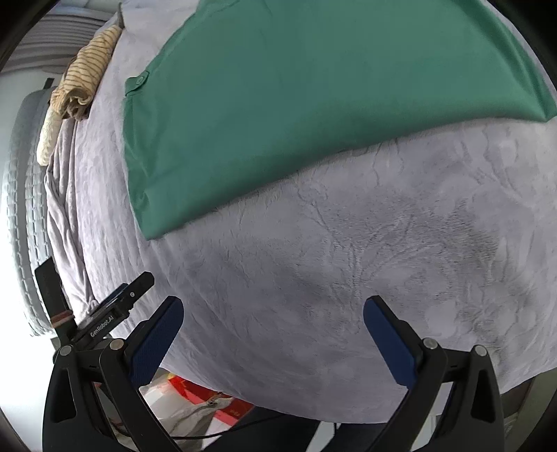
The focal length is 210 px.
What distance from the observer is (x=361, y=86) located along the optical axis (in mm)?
99

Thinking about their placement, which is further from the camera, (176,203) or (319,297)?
(176,203)

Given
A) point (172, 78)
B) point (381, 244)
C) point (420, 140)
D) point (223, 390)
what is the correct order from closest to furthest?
1. point (420, 140)
2. point (381, 244)
3. point (172, 78)
4. point (223, 390)

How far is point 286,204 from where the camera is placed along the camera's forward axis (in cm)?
16.3

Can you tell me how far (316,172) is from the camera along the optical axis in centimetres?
14.8

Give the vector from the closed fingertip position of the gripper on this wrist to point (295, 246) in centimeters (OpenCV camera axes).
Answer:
(1.5, -2.9, 3.7)

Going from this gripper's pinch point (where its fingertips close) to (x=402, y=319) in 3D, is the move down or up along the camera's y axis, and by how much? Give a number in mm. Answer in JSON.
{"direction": "down", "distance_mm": 27}

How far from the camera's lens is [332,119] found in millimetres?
120

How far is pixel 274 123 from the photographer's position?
143 millimetres

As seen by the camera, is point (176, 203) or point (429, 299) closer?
point (429, 299)

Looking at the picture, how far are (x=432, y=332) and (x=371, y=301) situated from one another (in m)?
0.09

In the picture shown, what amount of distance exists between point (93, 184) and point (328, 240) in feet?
1.99

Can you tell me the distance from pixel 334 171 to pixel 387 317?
0.335 ft

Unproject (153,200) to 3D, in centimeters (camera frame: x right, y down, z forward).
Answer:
(-15.1, -4.6, 23.6)

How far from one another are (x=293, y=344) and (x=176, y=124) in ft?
0.83

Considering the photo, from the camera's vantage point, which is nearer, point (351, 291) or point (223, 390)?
point (351, 291)

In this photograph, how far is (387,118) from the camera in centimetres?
10.1

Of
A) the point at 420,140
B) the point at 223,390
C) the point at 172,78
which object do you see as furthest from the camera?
the point at 223,390

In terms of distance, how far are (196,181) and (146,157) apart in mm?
111

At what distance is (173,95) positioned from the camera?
191 mm

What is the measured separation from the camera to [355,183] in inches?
5.37

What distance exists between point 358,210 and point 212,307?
0.17 m

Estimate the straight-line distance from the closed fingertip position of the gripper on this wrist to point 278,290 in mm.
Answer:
51

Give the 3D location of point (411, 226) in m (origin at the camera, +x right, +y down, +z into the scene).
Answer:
(0.093, -0.008, 0.123)

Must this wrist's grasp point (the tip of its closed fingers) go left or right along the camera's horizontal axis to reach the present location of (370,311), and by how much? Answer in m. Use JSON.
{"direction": "right", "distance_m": 0.049}

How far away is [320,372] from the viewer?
6.91 inches

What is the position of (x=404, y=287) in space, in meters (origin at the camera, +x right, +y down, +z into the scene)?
(0.094, 0.036, 0.132)
